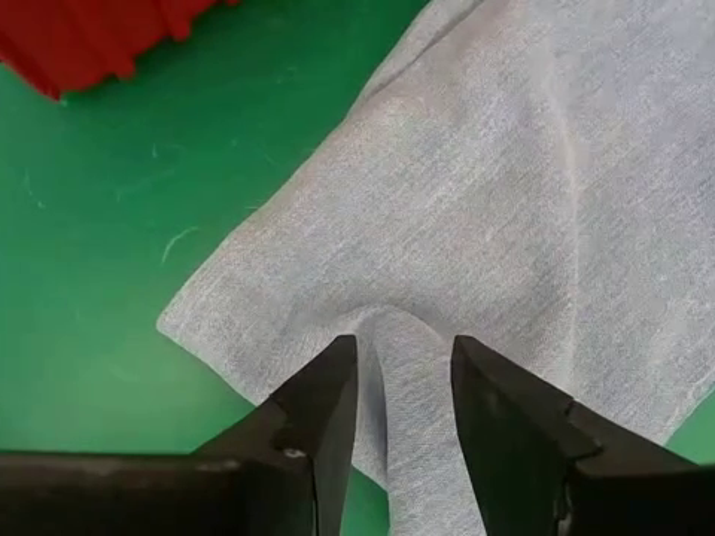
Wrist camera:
**If I'm looking through this camera, how far away is pixel [379, 386] in cm?**
20.8

**How much distance separates the camera from pixel [365, 493] in cm?**
20.8

**In this picture, how far from the camera is pixel [615, 67] in cm?**
24.1

**Is the distance from the camera to pixel [504, 477] smaller than the distance from the camera to pixel [67, 395]? Reply YES or NO.**
YES

**How far is pixel [54, 112] from me, looking through this camera in cm?**
22.4

**camera to pixel [94, 100] distance pls
I need it in cm.**
22.6

